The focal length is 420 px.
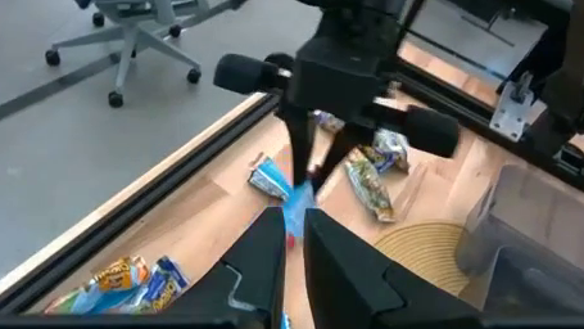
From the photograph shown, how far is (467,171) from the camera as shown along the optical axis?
2.121ft

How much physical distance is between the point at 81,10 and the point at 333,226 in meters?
2.415

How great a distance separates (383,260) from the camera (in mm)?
77

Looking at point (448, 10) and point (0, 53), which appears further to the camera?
point (448, 10)

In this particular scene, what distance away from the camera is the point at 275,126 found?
23.45 inches

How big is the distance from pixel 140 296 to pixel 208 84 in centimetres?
166.8

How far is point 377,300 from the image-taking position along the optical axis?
6.3 cm

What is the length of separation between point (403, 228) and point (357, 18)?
0.318 m

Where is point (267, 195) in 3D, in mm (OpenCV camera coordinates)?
(-31, 38, 509)

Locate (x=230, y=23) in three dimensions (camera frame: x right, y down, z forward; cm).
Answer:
(-35.8, -81.1, 234.9)

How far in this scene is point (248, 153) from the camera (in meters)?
0.547

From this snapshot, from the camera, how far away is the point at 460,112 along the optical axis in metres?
0.727

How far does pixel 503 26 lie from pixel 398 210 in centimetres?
346.0

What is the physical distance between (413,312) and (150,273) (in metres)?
0.367

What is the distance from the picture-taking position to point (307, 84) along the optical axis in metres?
0.265

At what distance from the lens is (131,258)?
38.6cm

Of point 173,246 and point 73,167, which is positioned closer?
point 173,246

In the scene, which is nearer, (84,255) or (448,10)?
(84,255)

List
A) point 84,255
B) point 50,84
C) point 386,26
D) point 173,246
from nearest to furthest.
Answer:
point 386,26, point 84,255, point 173,246, point 50,84

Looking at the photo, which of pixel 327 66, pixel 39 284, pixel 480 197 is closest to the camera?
pixel 327 66

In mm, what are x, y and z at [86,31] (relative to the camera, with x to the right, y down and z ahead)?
(-1025, -663, 1967)

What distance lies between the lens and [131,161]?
4.988 feet

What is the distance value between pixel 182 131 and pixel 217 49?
0.660 meters
